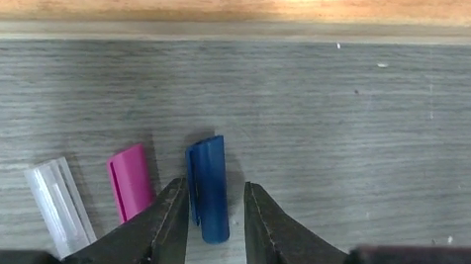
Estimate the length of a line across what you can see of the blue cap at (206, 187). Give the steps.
Actual size ≈ 4.2 cm
Endpoints: (203, 140), (210, 242)
Size in pixels = sqrt((210 - 203)^2 + (242 - 140)^2) = 102 px
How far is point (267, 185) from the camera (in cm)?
16.1
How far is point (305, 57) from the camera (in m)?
0.156
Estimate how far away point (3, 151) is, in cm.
14.1
